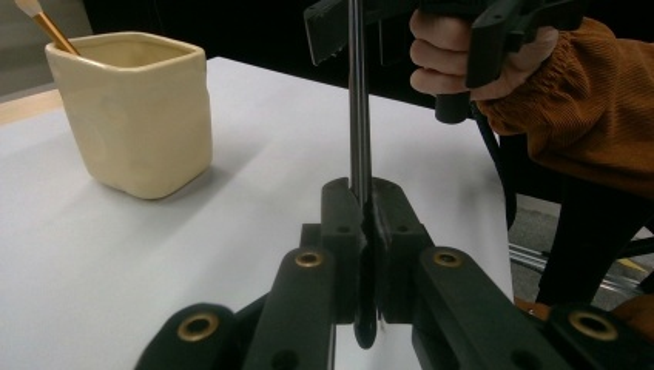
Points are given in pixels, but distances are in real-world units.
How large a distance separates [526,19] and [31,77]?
171.1cm

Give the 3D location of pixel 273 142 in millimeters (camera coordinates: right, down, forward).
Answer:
(-62, -49, 383)

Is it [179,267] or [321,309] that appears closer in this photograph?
[321,309]

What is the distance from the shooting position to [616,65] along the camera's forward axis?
0.257 metres

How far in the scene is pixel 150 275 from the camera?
0.711 ft

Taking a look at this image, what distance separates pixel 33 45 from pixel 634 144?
176.3cm

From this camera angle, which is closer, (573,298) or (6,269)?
(6,269)

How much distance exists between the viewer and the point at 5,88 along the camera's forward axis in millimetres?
1220

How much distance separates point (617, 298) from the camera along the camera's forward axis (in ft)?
3.500

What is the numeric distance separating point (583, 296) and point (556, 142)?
287 millimetres

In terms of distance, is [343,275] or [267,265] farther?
[267,265]

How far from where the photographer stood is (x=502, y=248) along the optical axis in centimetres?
28.3

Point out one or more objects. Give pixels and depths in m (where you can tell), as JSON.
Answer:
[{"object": "thin black pen-like stick", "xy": [355, 99]}, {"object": "wooden-handled brush", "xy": [47, 23], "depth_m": 0.220}, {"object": "cream square cup", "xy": [134, 108], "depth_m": 0.224}]

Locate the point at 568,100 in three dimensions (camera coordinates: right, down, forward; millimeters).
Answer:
(195, -68, 269)

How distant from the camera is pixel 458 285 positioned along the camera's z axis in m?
0.063

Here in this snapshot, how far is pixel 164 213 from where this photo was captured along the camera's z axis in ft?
0.869

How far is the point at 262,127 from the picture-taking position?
0.410 m

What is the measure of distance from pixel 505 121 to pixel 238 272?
0.840 ft
